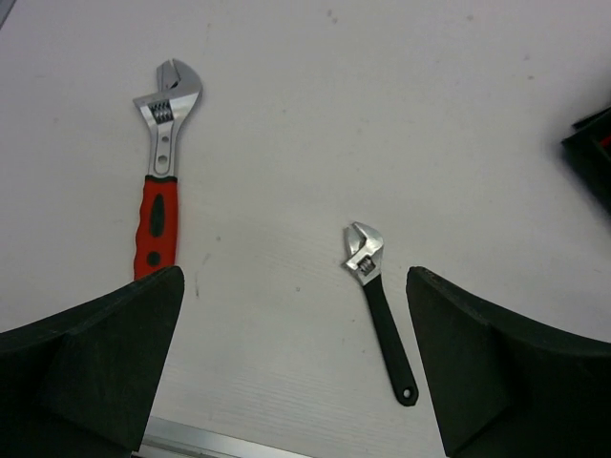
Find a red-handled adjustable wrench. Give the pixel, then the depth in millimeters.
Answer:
(157, 181), 347 millimeters

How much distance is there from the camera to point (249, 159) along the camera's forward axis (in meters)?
0.378

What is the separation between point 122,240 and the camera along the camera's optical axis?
1.136ft

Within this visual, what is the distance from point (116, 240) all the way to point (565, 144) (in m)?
0.504

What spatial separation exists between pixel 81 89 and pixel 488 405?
42.3cm

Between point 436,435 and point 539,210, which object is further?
point 539,210

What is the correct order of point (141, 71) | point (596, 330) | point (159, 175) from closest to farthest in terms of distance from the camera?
point (159, 175), point (141, 71), point (596, 330)

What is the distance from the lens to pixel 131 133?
0.363m

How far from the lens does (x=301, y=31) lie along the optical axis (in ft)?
1.346

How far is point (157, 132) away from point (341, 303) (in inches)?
9.70

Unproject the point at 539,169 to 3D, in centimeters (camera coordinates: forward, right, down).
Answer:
(43.5, 27.3, -7.6)

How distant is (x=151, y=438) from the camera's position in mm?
326

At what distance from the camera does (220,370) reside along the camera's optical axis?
0.343m

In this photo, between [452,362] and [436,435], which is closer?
[452,362]

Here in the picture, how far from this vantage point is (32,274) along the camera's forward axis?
32.9 cm

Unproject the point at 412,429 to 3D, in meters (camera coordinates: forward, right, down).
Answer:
(0.364, 0.103, 0.193)

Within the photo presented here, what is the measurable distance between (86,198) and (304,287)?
222mm

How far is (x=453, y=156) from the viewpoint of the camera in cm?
41.8
